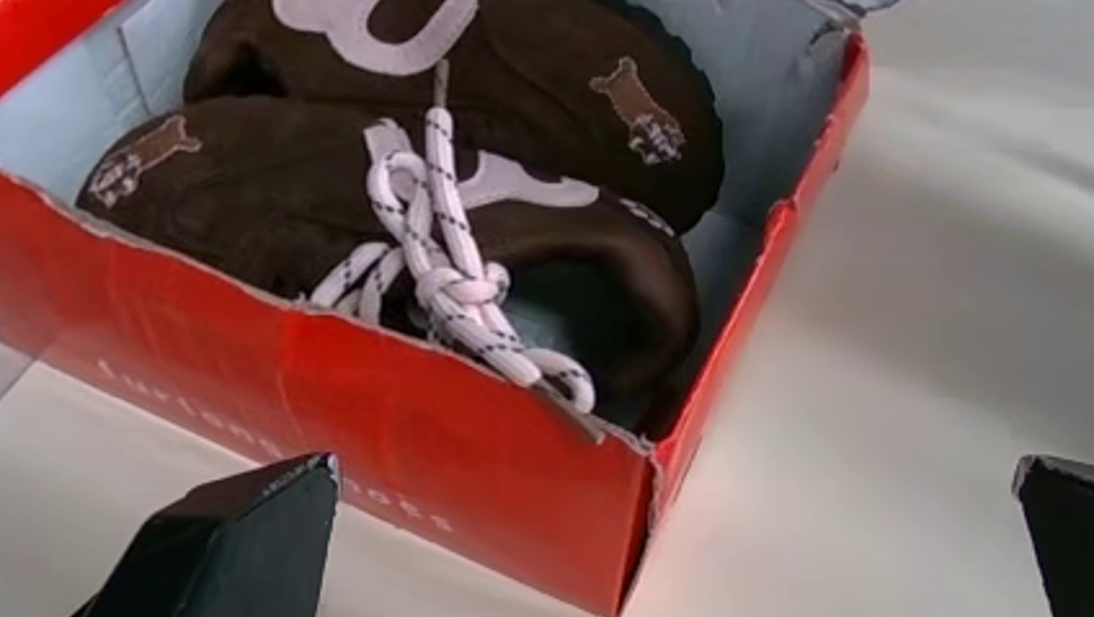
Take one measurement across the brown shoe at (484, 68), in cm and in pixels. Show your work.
True size ≈ 13.4 cm
Edge pixels: (228, 1), (722, 132)
Size in the image = √((722 - 228)² + (132 - 1)²) = 511 px
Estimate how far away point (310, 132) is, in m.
0.235
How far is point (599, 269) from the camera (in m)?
0.228
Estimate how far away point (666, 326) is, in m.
0.230
